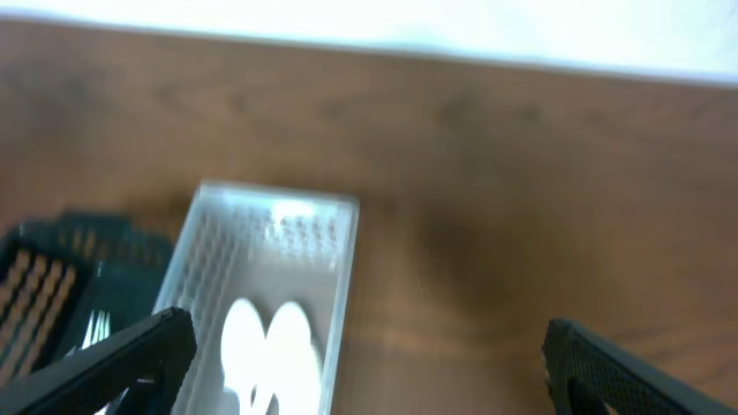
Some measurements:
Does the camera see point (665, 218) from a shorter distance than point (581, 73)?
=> Yes
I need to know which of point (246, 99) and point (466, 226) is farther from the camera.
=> Point (246, 99)
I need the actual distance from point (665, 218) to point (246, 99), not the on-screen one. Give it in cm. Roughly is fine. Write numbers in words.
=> Forty-six centimetres
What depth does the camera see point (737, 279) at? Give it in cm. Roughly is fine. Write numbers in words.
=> Thirty-four centimetres
